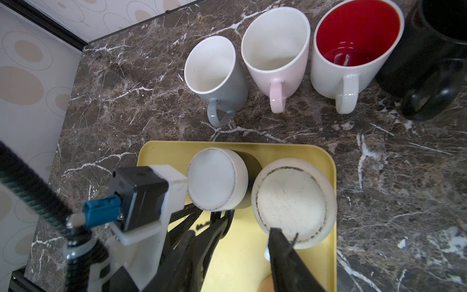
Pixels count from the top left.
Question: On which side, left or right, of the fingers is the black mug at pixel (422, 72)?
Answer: Right, no doubt.

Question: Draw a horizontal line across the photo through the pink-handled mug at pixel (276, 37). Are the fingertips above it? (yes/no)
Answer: No.

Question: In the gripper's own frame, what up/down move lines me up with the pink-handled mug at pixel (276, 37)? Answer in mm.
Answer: The gripper's vertical error to the pink-handled mug at pixel (276, 37), expressed in its own frame, is 110 mm up.

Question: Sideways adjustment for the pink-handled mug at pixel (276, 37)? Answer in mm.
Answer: 63 mm to the right or so.

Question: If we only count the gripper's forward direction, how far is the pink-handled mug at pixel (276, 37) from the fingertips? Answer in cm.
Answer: Around 20.2 cm forward.

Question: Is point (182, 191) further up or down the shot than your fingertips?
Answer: In the shot, point (182, 191) appears further up.

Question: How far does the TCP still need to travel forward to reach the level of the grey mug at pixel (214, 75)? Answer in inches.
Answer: The grey mug at pixel (214, 75) is 9.0 in ahead.

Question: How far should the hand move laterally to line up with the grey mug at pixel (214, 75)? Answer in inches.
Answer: Something like 1.1 in to the left.

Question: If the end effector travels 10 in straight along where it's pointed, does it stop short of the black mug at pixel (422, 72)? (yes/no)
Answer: no

